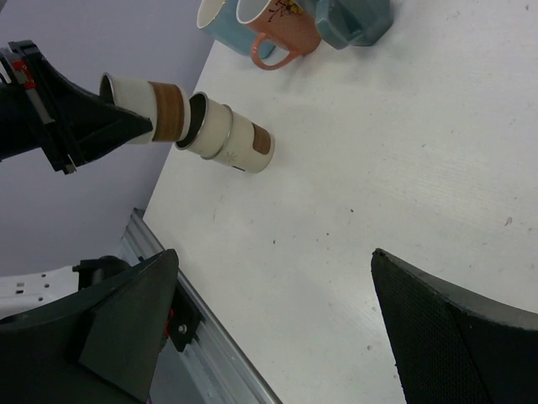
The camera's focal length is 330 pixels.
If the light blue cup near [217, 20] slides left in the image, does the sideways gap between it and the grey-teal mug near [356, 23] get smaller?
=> no
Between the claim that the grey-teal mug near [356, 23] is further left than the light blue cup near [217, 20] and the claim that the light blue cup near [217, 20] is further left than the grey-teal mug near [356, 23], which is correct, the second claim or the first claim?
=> the second claim
